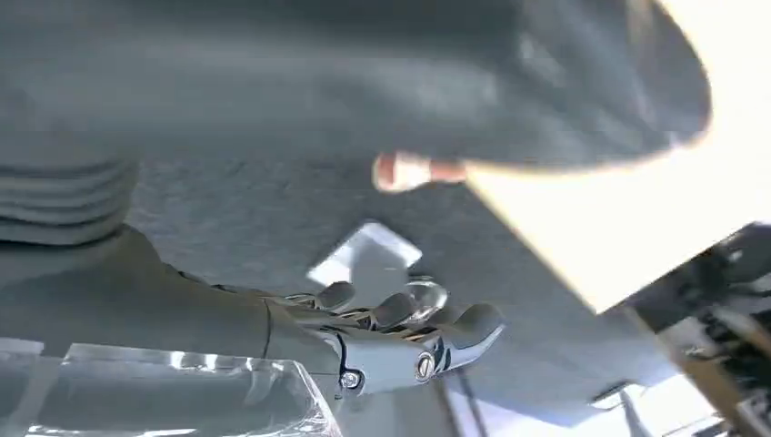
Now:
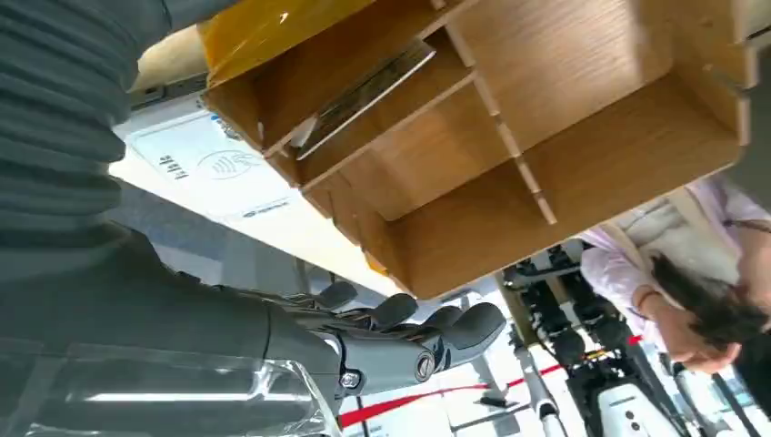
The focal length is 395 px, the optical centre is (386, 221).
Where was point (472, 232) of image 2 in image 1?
out of view
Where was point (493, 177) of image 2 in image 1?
out of view
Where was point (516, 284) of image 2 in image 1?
[710, 351]
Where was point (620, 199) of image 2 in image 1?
out of view
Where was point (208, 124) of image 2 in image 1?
out of view
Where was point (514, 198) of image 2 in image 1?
out of view
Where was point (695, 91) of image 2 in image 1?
out of view
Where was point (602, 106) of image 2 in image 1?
out of view
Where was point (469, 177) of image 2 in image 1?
out of view
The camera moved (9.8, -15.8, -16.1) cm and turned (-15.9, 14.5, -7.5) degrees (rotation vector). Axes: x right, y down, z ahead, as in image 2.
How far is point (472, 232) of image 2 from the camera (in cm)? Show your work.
In image 1: out of view, so can't triangulate
Estimated depth ≈ 24.5 cm
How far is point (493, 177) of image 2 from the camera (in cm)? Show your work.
In image 1: out of view, so can't triangulate
Estimated depth ≈ 24.9 cm
